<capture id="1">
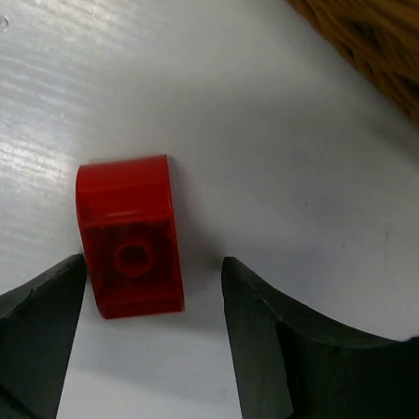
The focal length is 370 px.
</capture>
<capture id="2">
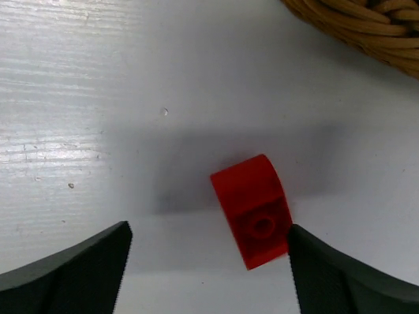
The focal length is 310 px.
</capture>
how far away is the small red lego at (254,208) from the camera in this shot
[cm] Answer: Maybe 15.4 cm.
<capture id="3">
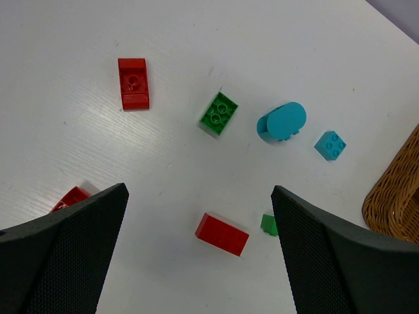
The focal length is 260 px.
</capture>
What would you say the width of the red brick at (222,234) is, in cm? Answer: I'd say 3.3 cm.
